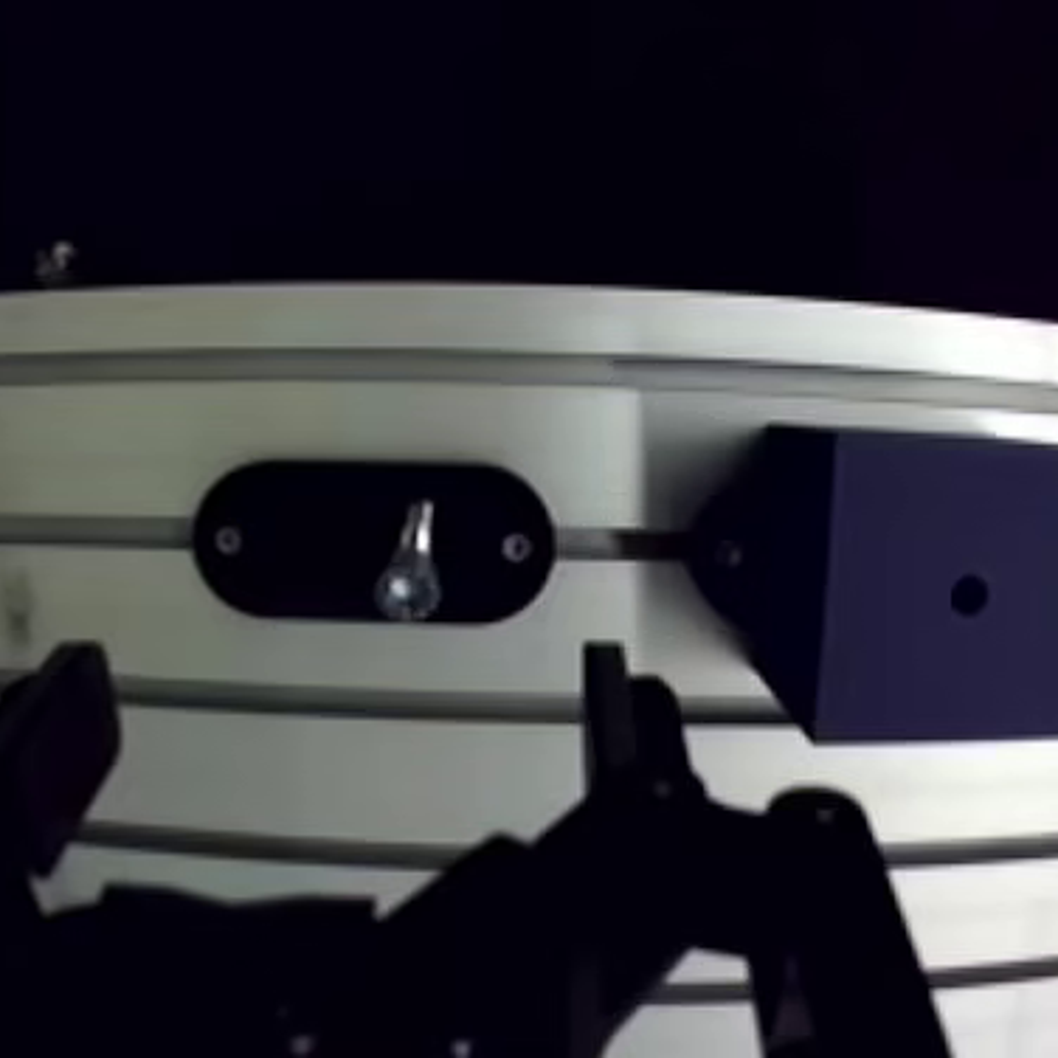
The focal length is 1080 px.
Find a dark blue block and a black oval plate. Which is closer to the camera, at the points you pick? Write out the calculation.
Dark blue block: at (890, 544), depth ≈ 24.4 cm
Black oval plate: at (299, 519), depth ≈ 30.0 cm
Compare the depths: 24.4 < 30.0
Answer: dark blue block
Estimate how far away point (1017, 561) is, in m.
0.245
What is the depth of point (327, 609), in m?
0.302
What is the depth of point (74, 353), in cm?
30.3
